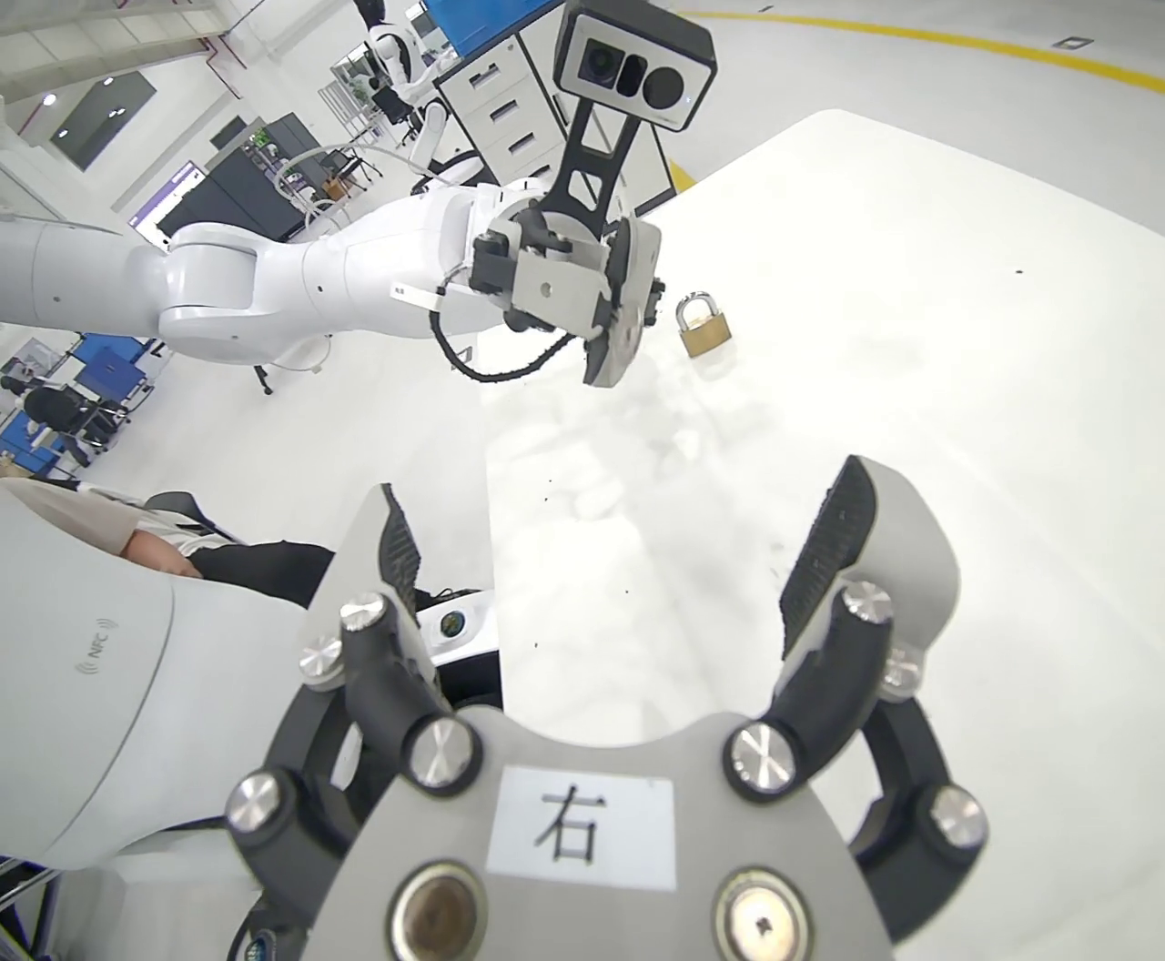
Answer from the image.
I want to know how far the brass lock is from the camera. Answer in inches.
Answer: 15.9
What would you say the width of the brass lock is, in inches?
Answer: 1.6
